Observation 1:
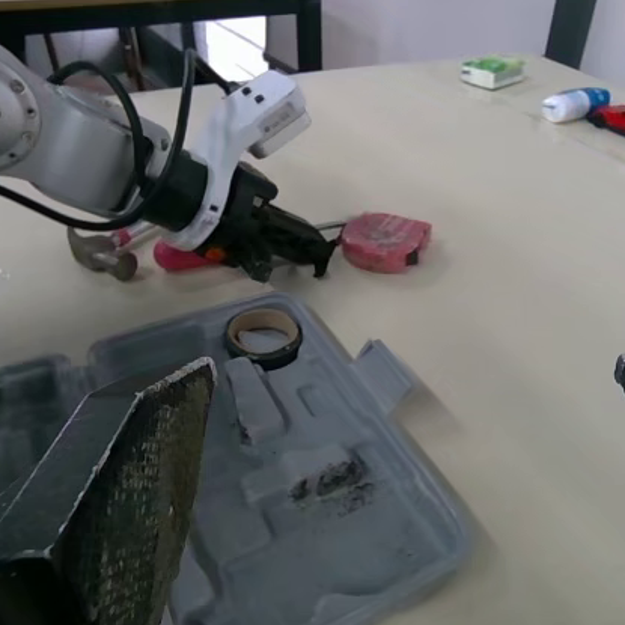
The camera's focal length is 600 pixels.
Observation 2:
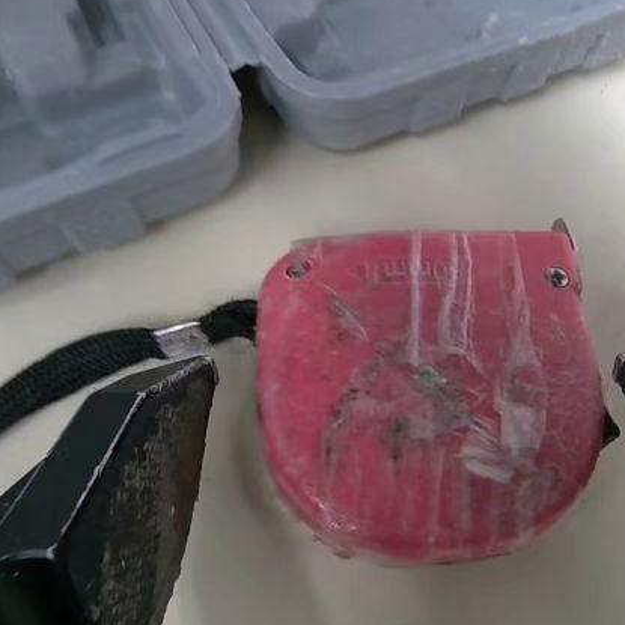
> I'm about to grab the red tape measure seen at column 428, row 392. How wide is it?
0.053 metres
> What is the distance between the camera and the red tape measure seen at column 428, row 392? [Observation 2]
0.088 metres
